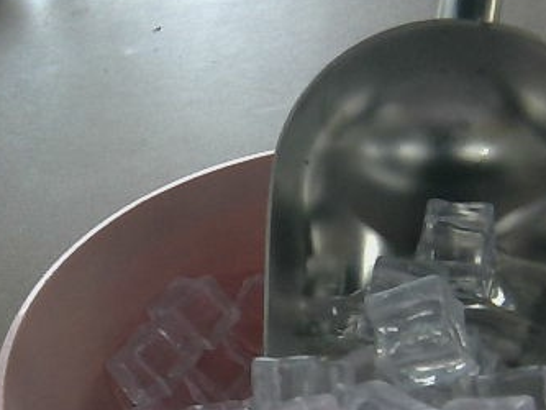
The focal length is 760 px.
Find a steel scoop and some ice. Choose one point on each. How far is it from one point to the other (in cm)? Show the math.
Steel scoop: pixel (453, 109), depth: about 22.5 cm
Ice: pixel (417, 315), depth: about 21.0 cm
Offset in the image plane: about 6.3 cm
Depth offset = 22.5 - 21.0 = 1.5 cm
Straight-line distance = sqrt(offset in the image plane^2 + depth offset^2) = sqrt(6.3^2 + 1.5^2) = 6.5 cm
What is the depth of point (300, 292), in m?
0.233
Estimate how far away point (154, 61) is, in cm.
53.1
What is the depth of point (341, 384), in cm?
20.2
